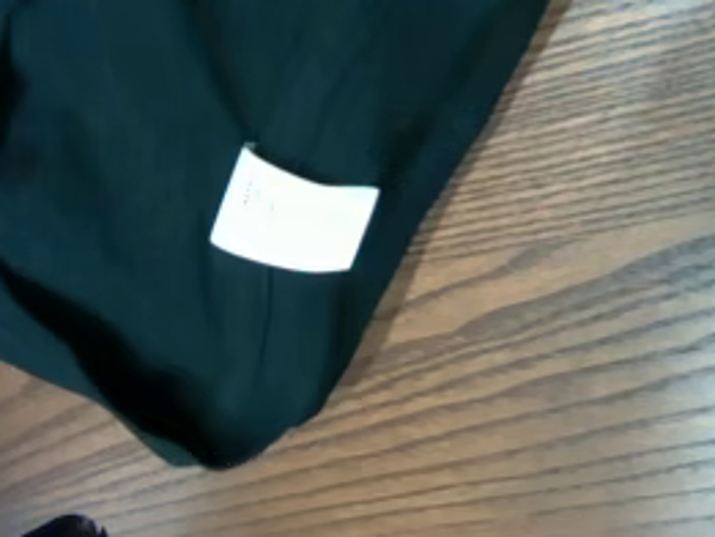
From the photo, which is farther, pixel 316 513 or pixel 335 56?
pixel 316 513

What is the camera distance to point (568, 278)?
0.766 feet

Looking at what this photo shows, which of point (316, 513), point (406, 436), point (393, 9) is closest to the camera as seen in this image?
point (393, 9)

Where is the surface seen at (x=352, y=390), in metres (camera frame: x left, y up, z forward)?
(0.000, -0.039, 0.290)

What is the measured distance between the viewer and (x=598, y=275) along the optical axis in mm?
229

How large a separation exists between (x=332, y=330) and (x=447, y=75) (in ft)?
0.260

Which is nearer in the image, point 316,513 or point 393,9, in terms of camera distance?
point 393,9

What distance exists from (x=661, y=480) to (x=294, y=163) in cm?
13.5

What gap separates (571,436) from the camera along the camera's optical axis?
0.254 m

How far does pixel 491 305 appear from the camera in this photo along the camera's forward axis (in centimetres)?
25.0

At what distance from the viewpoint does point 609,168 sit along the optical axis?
21.5 centimetres

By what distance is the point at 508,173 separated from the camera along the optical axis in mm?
231

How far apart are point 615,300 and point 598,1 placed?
0.078 m

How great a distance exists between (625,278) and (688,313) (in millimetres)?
19

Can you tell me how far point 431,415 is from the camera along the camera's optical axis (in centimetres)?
27.7

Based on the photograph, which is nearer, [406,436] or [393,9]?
[393,9]

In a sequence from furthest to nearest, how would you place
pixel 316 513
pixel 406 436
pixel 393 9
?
pixel 316 513, pixel 406 436, pixel 393 9

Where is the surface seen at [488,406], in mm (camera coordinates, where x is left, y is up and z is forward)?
(-40, -41, 265)

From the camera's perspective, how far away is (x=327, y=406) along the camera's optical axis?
0.979 feet

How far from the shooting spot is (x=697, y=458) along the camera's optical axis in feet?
0.773

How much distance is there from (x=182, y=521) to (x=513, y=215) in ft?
0.657

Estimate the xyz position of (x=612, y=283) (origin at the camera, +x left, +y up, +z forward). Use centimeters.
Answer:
(-6.7, -0.4, 22.7)
